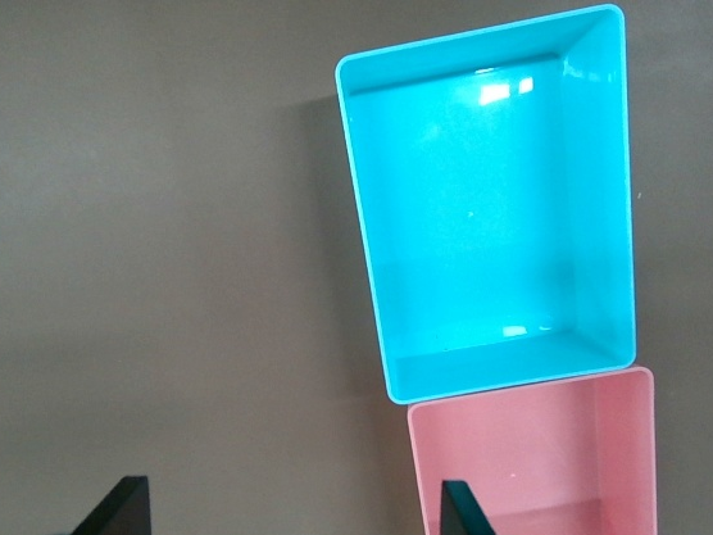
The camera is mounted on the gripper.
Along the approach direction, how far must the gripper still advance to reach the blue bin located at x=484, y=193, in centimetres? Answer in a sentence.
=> Moving straight along its axis, the tool tip reaches the level of the blue bin located at x=484, y=193 after 38.4cm.
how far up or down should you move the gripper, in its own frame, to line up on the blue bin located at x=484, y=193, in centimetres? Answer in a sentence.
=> The gripper's vertical error to the blue bin located at x=484, y=193, expressed in its own frame, is 14.1cm up.
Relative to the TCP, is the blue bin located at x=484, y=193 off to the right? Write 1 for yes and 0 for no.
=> 1
